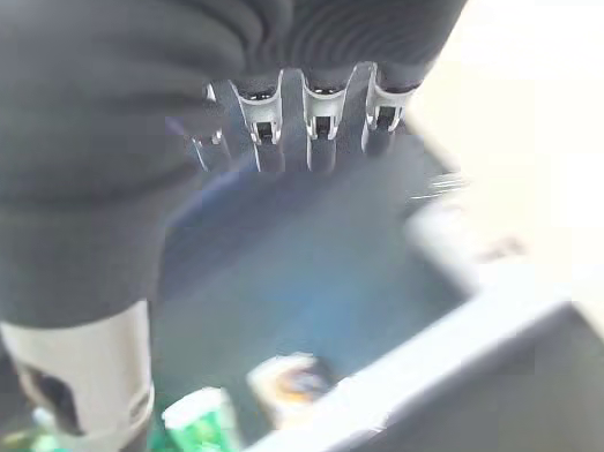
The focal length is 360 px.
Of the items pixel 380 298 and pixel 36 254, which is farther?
pixel 380 298

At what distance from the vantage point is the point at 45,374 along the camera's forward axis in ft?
0.209

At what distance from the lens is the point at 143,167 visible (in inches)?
2.20

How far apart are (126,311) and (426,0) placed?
0.270 feet

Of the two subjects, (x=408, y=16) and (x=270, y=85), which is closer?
(x=408, y=16)

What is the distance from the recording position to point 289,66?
0.082 metres

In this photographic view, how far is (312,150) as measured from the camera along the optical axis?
192 mm

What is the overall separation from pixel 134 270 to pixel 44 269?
0.045ft

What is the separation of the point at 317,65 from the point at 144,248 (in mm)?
52

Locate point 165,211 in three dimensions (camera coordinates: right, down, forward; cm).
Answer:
(-2.5, -0.3, 6.6)

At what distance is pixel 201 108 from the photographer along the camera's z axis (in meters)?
0.062

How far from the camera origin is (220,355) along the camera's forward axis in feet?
1.916

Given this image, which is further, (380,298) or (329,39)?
(380,298)

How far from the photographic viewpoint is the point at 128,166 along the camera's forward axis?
0.054m

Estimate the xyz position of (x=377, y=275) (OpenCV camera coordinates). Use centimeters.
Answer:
(11.8, 7.7, 57.7)

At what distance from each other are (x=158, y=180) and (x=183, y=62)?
0.019 meters

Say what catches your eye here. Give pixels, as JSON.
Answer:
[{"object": "green can", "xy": [203, 426]}]

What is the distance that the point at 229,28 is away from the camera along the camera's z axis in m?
0.058
